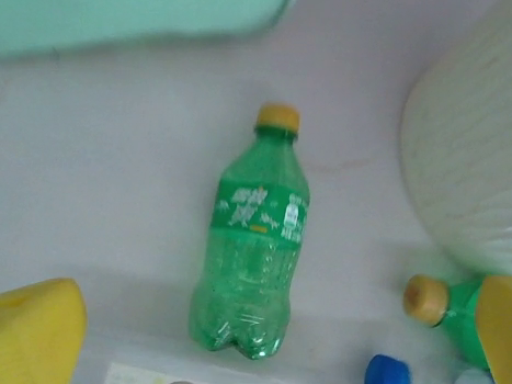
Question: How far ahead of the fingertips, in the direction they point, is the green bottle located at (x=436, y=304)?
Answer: 13.8 centimeters.

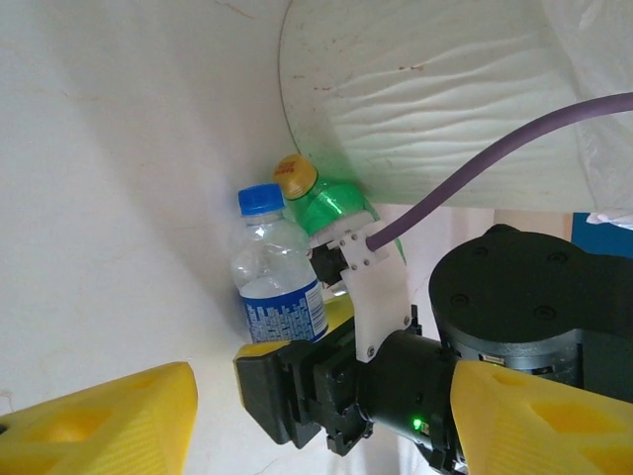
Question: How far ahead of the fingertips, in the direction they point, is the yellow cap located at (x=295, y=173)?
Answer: 20.2 centimeters.

